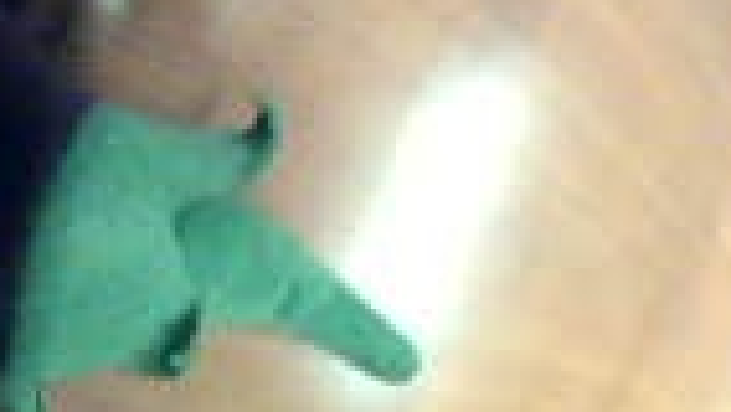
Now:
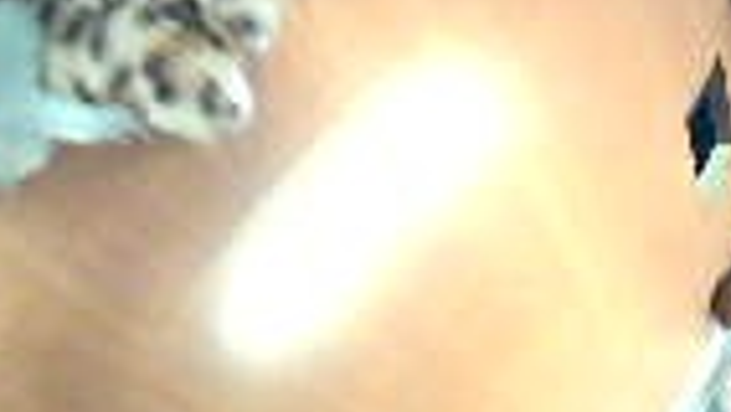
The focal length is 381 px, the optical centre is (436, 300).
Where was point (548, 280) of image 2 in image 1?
out of view
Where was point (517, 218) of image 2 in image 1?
out of view
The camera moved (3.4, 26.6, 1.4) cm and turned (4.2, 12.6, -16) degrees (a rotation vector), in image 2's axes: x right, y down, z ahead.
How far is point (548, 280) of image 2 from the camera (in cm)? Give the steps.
In image 1: out of view, so can't triangulate
Estimated depth: about 29.0 cm
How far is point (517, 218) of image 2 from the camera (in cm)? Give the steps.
In image 1: out of view, so can't triangulate
Estimated depth: about 25.1 cm
